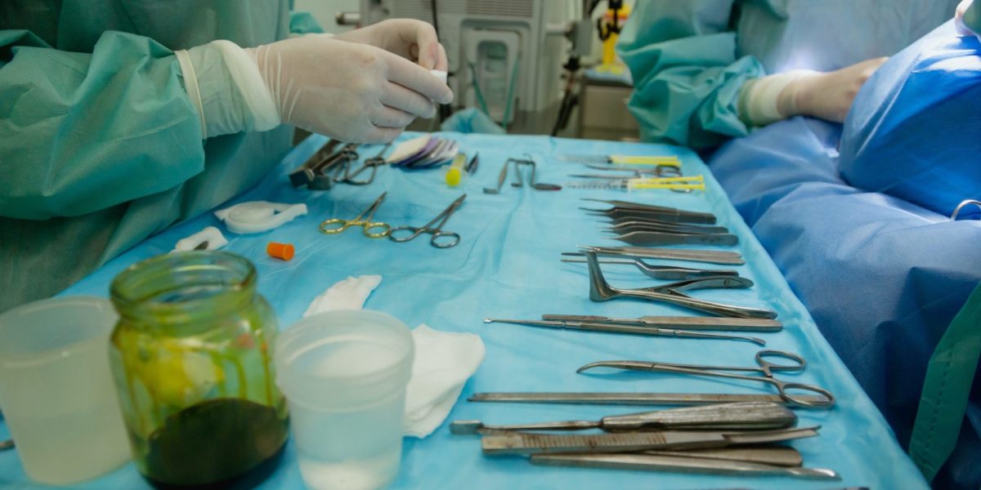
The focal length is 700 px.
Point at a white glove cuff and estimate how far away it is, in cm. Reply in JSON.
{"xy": [227, 89], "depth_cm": 55.8}
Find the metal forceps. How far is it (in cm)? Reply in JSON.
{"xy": [719, 371], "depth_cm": 44.0}
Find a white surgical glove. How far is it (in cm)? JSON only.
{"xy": [308, 88], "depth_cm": 58.6}
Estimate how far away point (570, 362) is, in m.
0.449
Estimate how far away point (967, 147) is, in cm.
58.8
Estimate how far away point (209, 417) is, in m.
0.320
